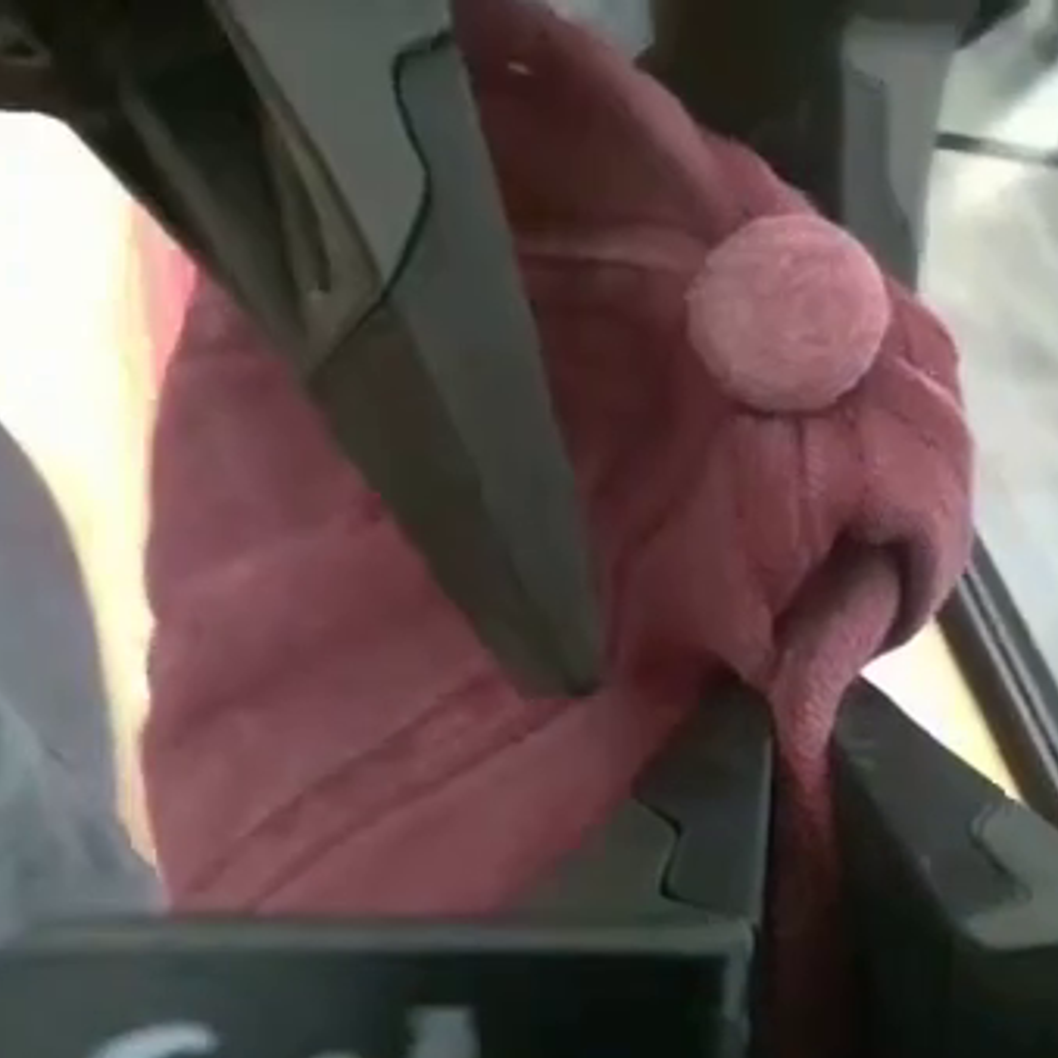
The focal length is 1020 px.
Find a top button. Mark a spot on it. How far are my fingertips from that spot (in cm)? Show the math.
Where the fingertips would meet: pixel (776, 738), depth: about 10.9 cm
Top button: pixel (781, 310), depth: about 9.6 cm
Ahead = object depth - fingertip depth = 9.6 - 10.9 = -1.3 cm
Right of the fingertips: about -0.1 cm
Down from the fingertips: about -4.3 cm
Total distance = sqrt(ahead^2 + right^2 + down^2) = sqrt((-1.3)^2 + (-0.1)^2 + (-4.3)^2) = 4.5 cm
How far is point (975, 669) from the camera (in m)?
0.47
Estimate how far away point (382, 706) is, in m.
0.12
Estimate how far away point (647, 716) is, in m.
0.10
